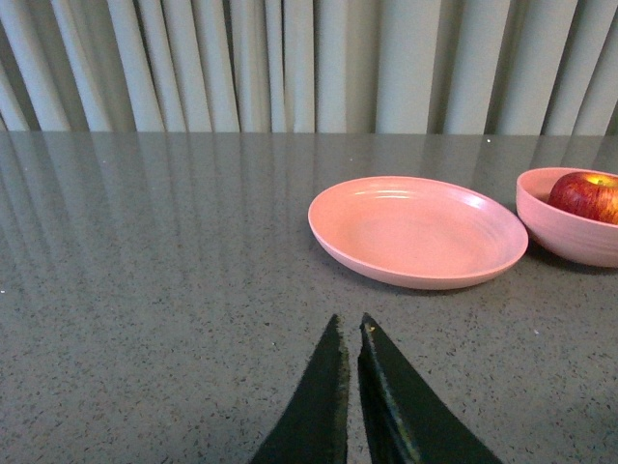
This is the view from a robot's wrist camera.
Is distance camera to pixel (0, 235) smaller than 750mm?
(1) No
(2) Yes
(2) Yes
What's the depth of pixel (168, 391) in this frame?
(1) 384mm
(2) 222mm
(2) 222mm
Is pixel (472, 56) out past 900mm from the camera?
(1) Yes
(2) No
(2) No
Could you check if pixel (187, 301) is closer to the camera than 700mm?
(1) Yes
(2) No
(1) Yes
What depth does the camera see pixel (226, 94) at?
(1) 397mm
(2) 682mm
(3) 1169mm
(4) 232mm
(2) 682mm
How far away does pixel (78, 73) sit from the point where this was shot?
(1) 665mm
(2) 325mm
(3) 227mm
(4) 465mm
(1) 665mm
